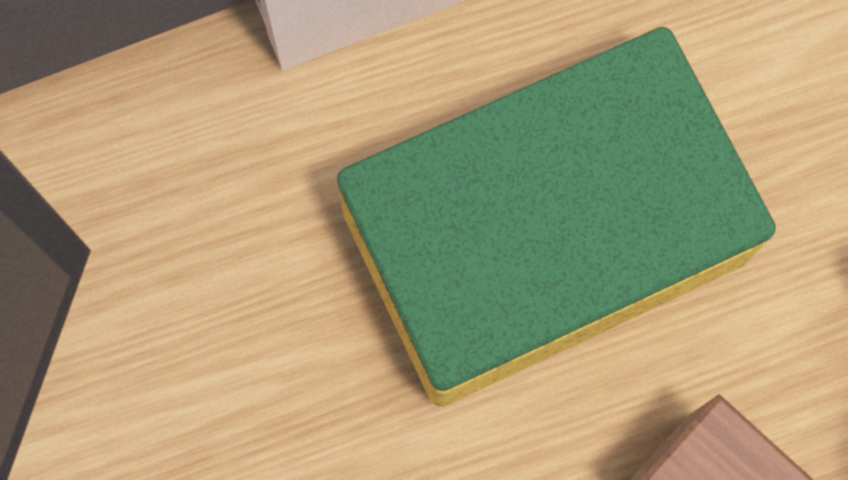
distance camera to point 516,218 (centimetres) = 42.0
the sponge at 552,214 z-depth (centimetres) = 42.0
point 21,60 observed depth (centimetres) = 43.9
point 586,245 distance to camera (centimetres) = 41.9
distance camera to point 689,190 (centimetres) = 42.2
point 289,206 distance from lens (centimetres) = 46.2
